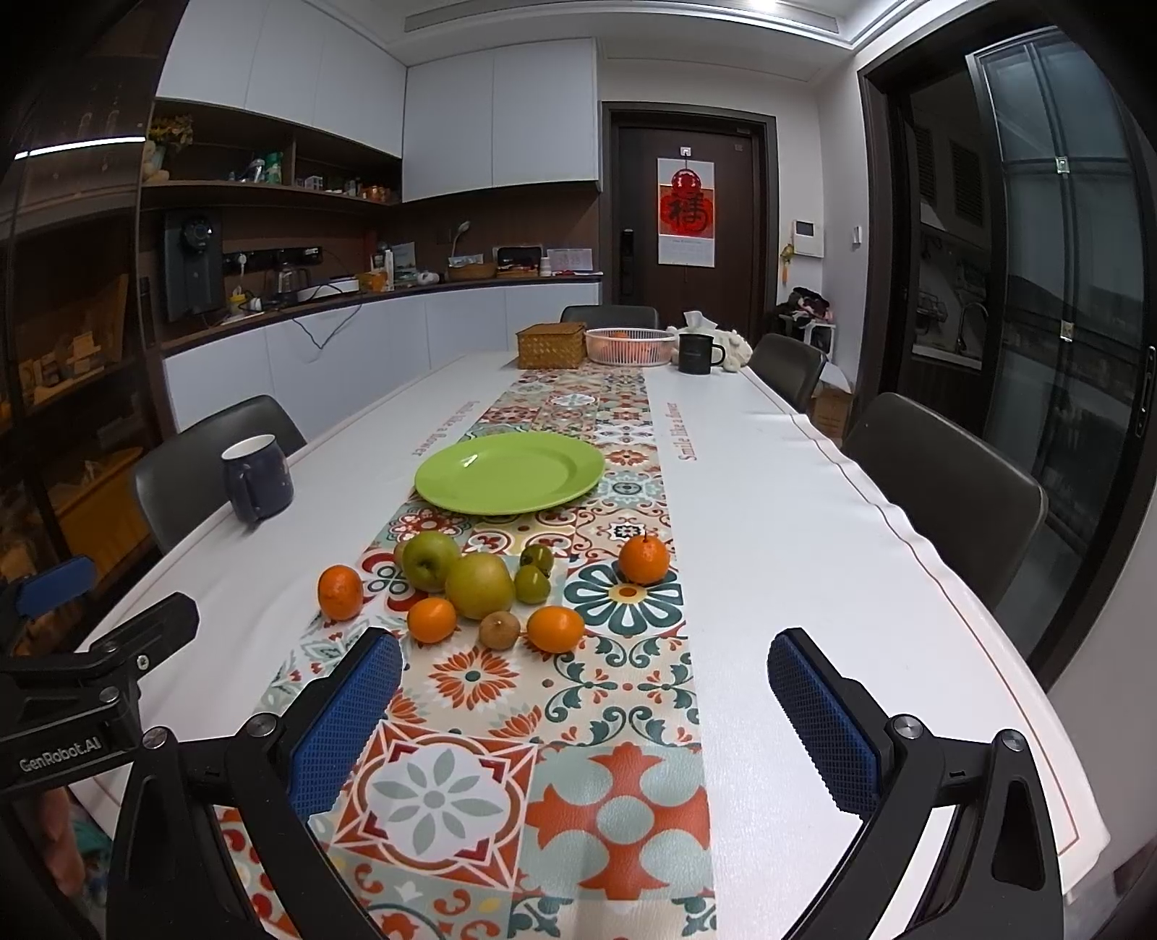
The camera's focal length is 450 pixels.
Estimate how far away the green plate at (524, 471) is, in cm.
51.4
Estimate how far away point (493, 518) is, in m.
0.44
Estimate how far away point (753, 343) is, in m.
2.38
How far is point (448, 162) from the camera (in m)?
1.67
